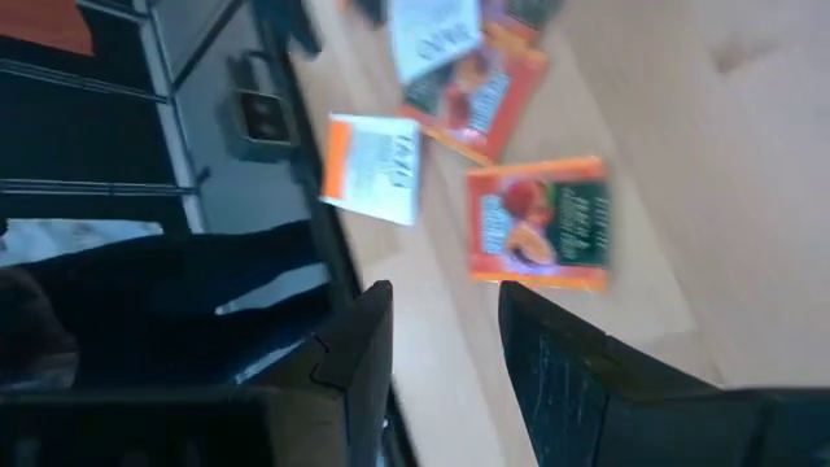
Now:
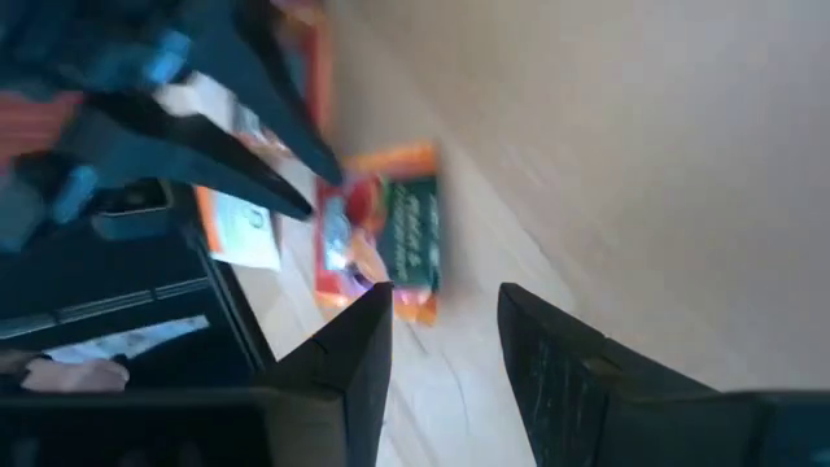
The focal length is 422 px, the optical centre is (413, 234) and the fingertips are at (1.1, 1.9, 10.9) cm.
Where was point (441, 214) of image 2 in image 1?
[609, 213]
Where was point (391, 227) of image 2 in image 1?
[557, 220]
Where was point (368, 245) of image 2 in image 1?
[534, 234]
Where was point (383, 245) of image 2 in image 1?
[550, 233]
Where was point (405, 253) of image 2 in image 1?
[573, 240]
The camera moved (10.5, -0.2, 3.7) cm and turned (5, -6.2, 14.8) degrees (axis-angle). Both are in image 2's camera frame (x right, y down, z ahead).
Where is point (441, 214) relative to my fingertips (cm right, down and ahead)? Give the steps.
In image 1: (609, 213)
Lens distortion: small
Without the rotation = (609, 213) rotated by (-5, 6.2, -14.8) degrees = (658, 191)
Parallax in x = 658 - 441 = 217 px
Pixels from centre = 658 - 413 = 245 px
Depth = (focal length * move right - pixels from centre * move ahead) / parallax = (422 * 10.5 - 245 * 3.7) / 217 = (4431 - 906.5) / 217 = 3524.5 / 217 = 16.2 cm
Right of the camera = (x - centre x) * depth / focal length = (441 - 413) * 16.2 / 422 = 1.1 cm
Down from the camera = (y - centre y) * depth / focal length = (214 - 234) * 16.2 / 422 = -0.8 cm
Offset = (right, down, depth) - fingertips = (1.1, -0.8, 16.2) - (1.1, 1.9, 10.9) = (0.0, -2.7, 5.3) cm
If I closed now, would that point be between the fingertips? no
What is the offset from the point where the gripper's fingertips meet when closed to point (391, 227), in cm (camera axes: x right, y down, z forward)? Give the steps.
In image 1: (557, 220)
Lens distortion: small
Without the rotation = (557, 220) rotated by (-5, 6.2, -14.8) degrees = (605, 213)
Parallax in x = 605 - 391 = 214 px
Pixels from centre = 605 - 413 = 192 px
Depth = (focal length * move right - pixels from centre * move ahead) / parallax = (422 * 10.5 - 192 * 3.7) / 214 = (4431 - 710.4) / 214 = 3720.6 / 214 = 17.4 cm
Right of the camera = (x - centre x) * depth / focal length = (391 - 413) * 17.4 / 422 = -0.9 cm
Down from the camera = (y - centre y) * depth / focal length = (227 - 234) * 17.4 / 422 = -0.3 cm
Offset = (right, down, depth) - fingertips = (-0.9, -0.3, 17.4) - (1.1, 1.9, 10.9) = (-2.0, -2.2, 6.5) cm
If I closed now, would that point be between the fingertips? no
